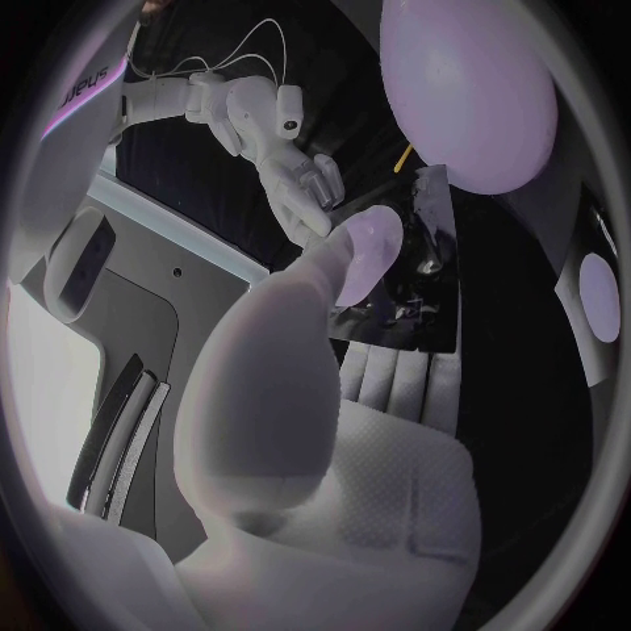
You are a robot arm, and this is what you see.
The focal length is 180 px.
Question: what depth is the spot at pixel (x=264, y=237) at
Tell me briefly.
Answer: I'd say 143.3 cm.

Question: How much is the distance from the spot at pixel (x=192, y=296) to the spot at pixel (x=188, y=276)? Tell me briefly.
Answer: Roughly 13.8 cm.

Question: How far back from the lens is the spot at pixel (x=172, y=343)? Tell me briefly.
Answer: I'd say 102.7 cm.

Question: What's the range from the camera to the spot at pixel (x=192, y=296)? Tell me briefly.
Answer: 118.7 cm or so.

